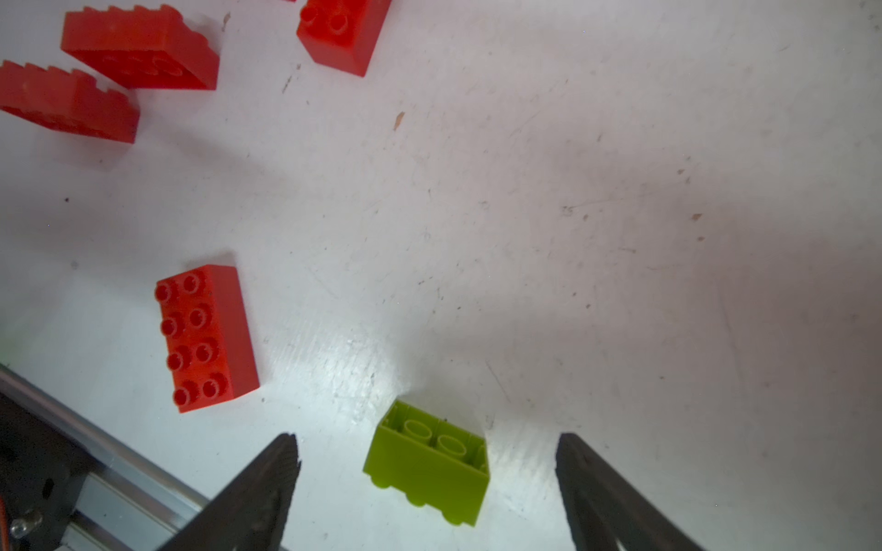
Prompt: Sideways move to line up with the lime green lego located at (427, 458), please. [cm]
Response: right by 0.2

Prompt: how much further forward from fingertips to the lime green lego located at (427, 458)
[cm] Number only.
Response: 1.6

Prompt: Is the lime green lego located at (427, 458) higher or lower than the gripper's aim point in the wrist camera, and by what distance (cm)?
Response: down by 2.8

